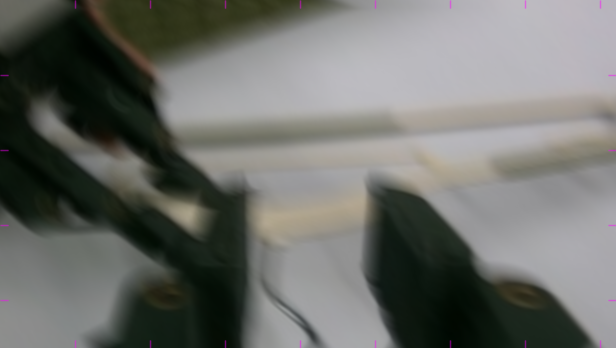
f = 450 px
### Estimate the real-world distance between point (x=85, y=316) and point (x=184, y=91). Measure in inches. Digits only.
6.3

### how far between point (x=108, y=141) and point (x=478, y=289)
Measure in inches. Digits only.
6.7

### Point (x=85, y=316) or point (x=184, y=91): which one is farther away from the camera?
point (x=184, y=91)

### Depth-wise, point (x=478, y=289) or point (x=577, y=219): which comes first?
point (x=478, y=289)

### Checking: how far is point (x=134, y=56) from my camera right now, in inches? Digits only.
7.2

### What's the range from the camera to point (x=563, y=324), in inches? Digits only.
2.5

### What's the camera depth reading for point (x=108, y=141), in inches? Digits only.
7.6

